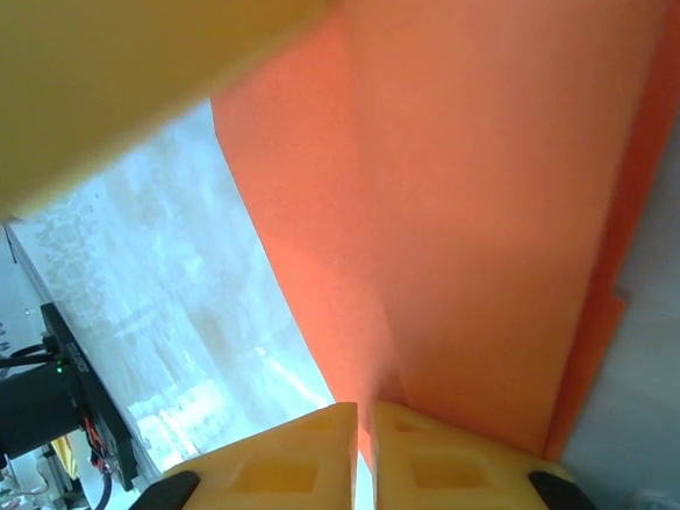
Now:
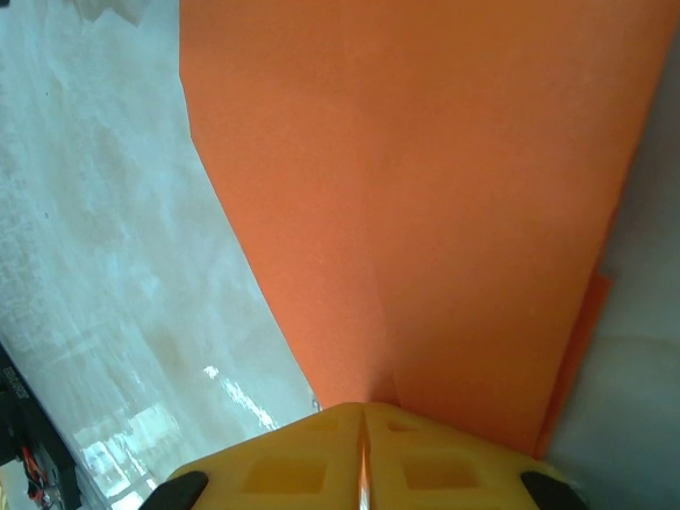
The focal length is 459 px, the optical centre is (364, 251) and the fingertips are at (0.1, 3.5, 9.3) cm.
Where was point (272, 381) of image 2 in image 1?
[311, 366]
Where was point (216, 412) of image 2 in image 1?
[259, 394]
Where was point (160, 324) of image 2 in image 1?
[204, 306]
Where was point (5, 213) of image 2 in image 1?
[65, 197]
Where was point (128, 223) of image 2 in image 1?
[170, 201]
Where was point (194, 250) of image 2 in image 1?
[235, 230]
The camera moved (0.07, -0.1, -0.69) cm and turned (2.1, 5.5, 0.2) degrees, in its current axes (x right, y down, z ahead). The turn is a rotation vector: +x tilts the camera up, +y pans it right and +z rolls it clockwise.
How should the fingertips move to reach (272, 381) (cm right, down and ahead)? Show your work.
Same point in image 1: (311, 366)
Lens distortion: small
Corrected for the turn = (311, 366) rotated by (-2.1, -5.5, -0.2) degrees = (265, 386)
Parallax in x = 265 - 272 = -7 px, too small to triangulate
Depth ≈ 11.5 cm
Right of the camera = (x - centre x) · depth / focal length = (272 - 364) · 11.5 / 459 = -2.3 cm
Down from the camera = (y - centre y) · depth / focal length = (381 - 251) · 11.5 / 459 = 3.3 cm
Offset = (right, down, depth) - fingertips = (-2.3, 3.3, 11.5) - (0.1, 3.5, 9.3) = (-2.4, -0.2, 2.2) cm
Would closing now pinch that exact spot? no
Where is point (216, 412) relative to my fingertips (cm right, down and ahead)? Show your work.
Same point in image 1: (259, 394)
Lens distortion: small
Corrected for the turn = (259, 394) rotated by (-2.1, -5.5, -0.2) degrees = (210, 417)
Parallax in x = 210 - 216 = -6 px, too small to triangulate
Depth ≈ 14.0 cm
Right of the camera = (x - centre x) · depth / focal length = (216 - 364) · 14.0 / 459 = -4.5 cm
Down from the camera = (y - centre y) · depth / focal length = (412 - 251) · 14.0 / 459 = 4.9 cm
Offset = (right, down, depth) - fingertips = (-4.5, 4.9, 14.0) - (0.1, 3.5, 9.3) = (-4.6, 1.4, 4.7) cm
Would closing now pinch that exact spot? no
